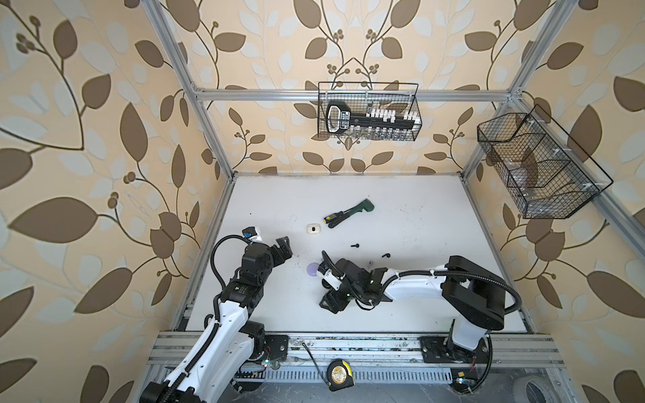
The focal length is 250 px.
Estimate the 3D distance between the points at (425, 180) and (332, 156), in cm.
47.1
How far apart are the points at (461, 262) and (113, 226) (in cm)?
81.9
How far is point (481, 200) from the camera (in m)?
1.163
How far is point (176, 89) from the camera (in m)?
0.875
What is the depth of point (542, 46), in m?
0.790
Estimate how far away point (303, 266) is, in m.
0.926
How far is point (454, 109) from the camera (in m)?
0.994
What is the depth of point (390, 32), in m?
0.789
